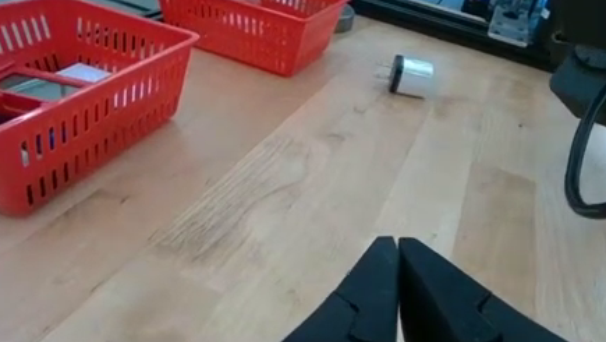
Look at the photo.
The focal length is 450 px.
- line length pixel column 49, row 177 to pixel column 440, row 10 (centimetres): 53
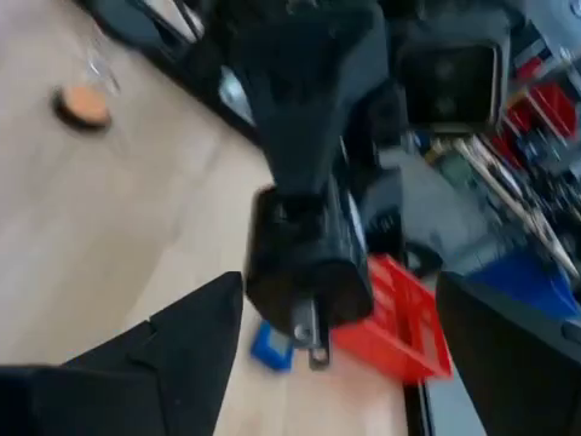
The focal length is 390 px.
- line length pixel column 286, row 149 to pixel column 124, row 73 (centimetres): 34
